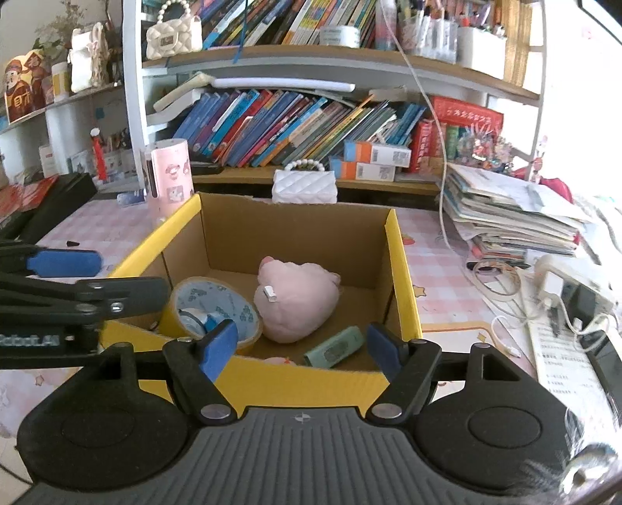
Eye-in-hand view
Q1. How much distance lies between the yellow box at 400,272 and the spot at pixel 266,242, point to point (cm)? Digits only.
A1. 18.5

